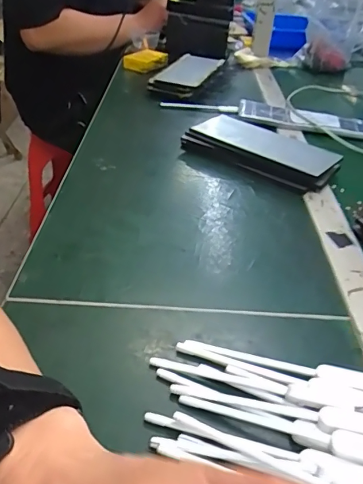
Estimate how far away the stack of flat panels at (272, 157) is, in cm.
61.6
